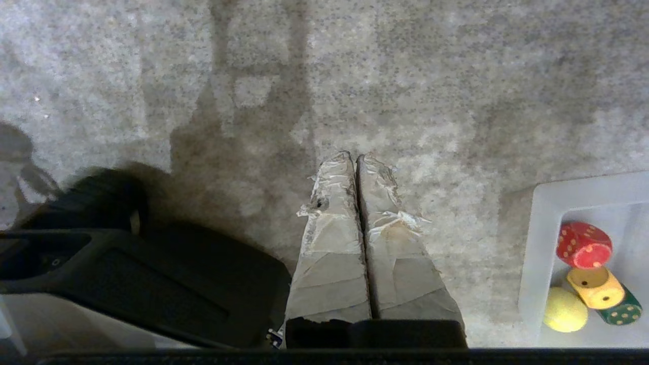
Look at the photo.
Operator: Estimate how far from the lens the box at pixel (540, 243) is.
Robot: 0.441 m
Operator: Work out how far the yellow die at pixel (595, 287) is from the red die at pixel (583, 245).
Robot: 0.080 m
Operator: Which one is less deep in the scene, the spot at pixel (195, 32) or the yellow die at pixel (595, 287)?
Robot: The spot at pixel (195, 32)
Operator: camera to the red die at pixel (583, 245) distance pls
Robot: 0.437 m
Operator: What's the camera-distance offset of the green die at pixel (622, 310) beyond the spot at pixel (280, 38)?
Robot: 0.106 m
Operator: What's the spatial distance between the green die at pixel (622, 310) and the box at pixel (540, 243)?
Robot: 0.181 m
